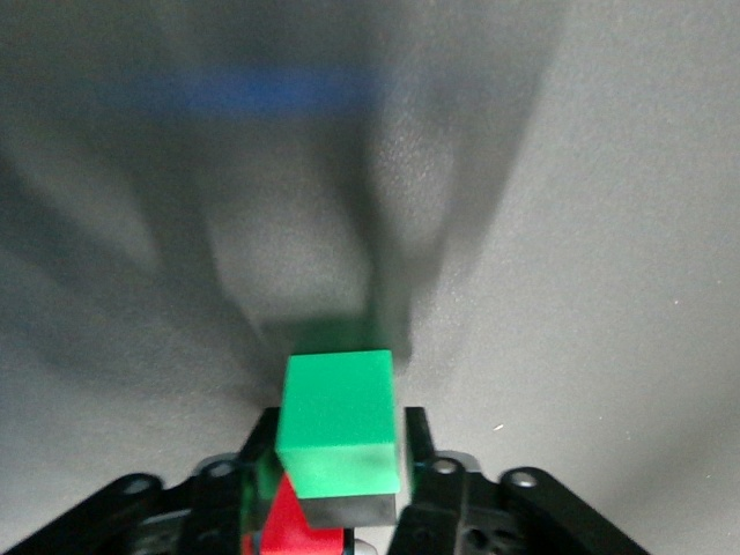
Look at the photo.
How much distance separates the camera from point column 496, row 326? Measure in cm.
Around 15.2 cm.
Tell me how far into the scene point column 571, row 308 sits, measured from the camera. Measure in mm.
Around 148 mm.
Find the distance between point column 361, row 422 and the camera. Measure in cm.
Around 12.7 cm.
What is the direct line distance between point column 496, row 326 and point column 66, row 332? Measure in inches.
Around 5.5 in.
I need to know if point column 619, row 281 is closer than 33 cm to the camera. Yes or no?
Yes.
